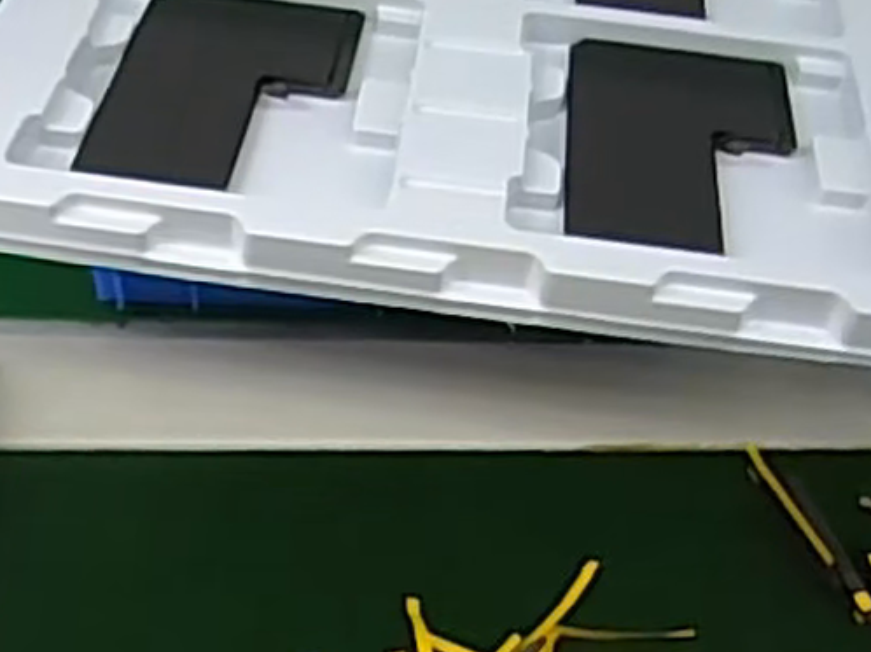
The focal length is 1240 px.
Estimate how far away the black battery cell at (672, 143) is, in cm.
35.6
